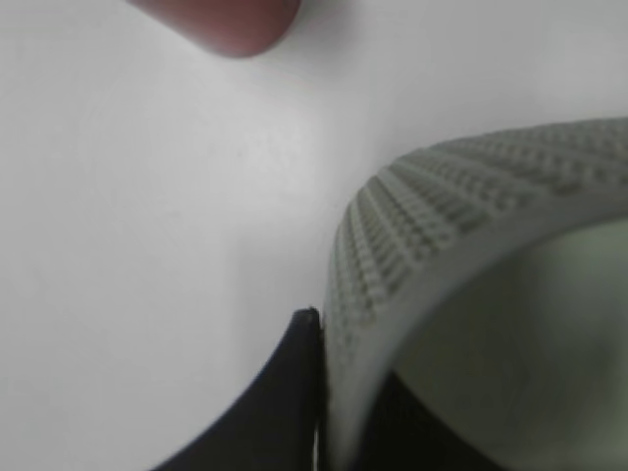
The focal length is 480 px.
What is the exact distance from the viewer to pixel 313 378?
0.299ft

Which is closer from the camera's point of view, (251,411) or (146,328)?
(251,411)

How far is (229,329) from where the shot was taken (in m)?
0.21

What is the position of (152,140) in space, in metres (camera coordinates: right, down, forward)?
(-0.068, -0.033, 0.199)

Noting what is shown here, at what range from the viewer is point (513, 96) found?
183 millimetres

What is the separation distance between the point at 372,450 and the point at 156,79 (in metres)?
0.17

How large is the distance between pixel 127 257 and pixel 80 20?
3.85 inches

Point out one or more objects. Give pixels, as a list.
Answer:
- wall (392, 255)

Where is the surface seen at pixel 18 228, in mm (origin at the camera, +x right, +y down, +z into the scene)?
(-129, 3, 210)

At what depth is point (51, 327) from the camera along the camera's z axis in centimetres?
21.5

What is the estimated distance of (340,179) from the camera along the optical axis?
0.19 m

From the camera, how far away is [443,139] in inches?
7.38

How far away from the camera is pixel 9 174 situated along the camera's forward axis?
0.679 feet

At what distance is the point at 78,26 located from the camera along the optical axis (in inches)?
7.68

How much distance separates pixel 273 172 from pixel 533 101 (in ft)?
0.34

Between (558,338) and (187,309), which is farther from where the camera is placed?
(187,309)

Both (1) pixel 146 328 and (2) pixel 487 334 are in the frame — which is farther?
(1) pixel 146 328

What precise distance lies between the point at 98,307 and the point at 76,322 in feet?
0.04
